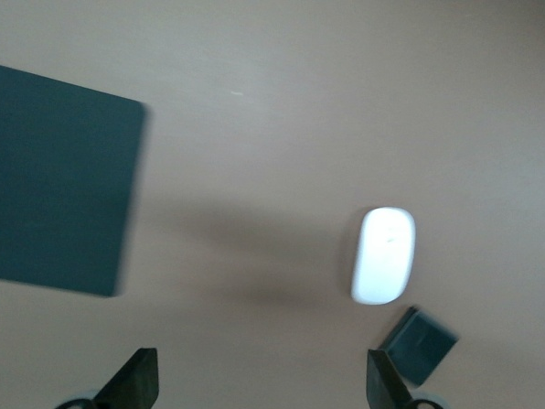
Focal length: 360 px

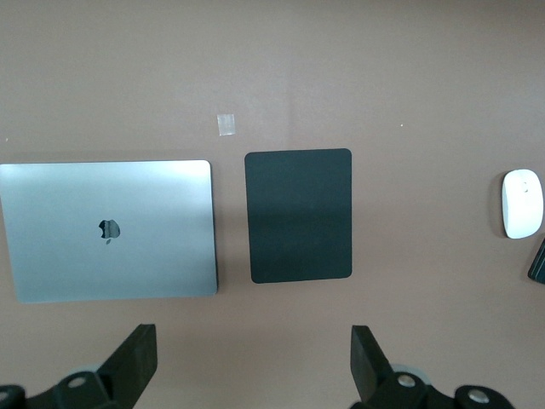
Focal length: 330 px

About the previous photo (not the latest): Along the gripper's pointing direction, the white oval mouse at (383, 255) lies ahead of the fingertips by 0.237 metres.
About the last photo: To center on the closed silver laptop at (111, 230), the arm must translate left.
